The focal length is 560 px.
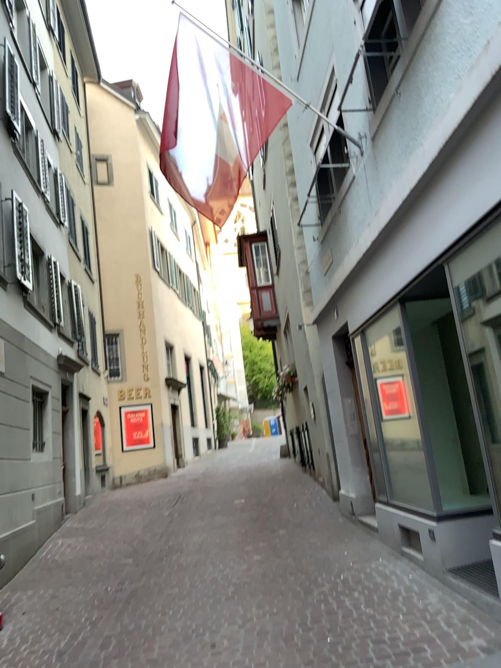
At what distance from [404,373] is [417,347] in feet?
1.06

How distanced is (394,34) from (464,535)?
3.90 m

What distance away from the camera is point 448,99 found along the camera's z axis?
331 cm

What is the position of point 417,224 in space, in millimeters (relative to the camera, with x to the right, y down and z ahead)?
(1249, -810, 4211)

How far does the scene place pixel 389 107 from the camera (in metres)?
4.71

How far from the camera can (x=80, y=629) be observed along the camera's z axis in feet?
15.2

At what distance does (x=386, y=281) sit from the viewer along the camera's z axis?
16.3 feet

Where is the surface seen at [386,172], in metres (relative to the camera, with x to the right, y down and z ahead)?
(1.12, -1.33, 4.65)

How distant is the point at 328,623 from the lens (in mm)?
3980

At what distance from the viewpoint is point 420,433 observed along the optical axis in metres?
4.65

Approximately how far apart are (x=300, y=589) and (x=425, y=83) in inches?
159

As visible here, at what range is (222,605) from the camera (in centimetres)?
465

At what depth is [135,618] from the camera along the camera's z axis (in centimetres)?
466

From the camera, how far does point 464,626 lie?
11.7 feet

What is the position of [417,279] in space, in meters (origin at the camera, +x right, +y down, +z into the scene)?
(1.26, -0.40, 4.23)
